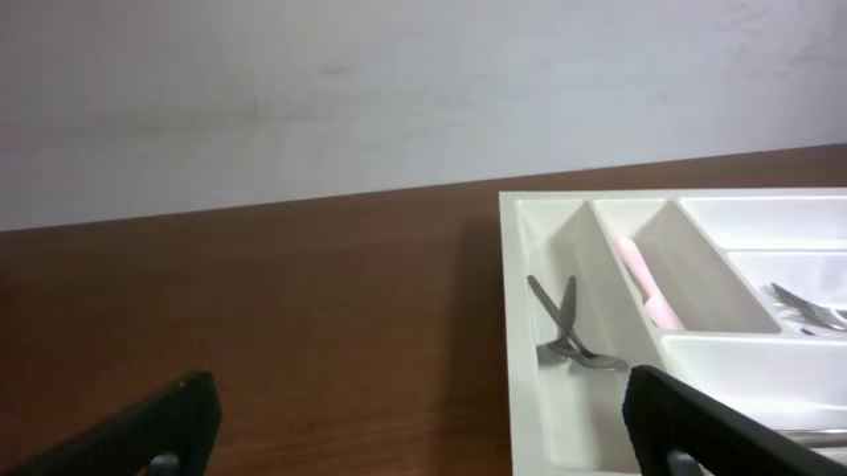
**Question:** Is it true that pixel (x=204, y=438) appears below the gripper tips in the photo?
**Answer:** yes

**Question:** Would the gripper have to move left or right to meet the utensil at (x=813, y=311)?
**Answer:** right

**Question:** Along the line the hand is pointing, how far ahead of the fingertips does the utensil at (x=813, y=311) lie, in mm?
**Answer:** 212

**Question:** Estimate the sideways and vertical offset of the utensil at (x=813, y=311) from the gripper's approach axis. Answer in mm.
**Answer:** right: 313 and down: 131

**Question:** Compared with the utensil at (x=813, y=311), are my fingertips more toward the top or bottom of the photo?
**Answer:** bottom

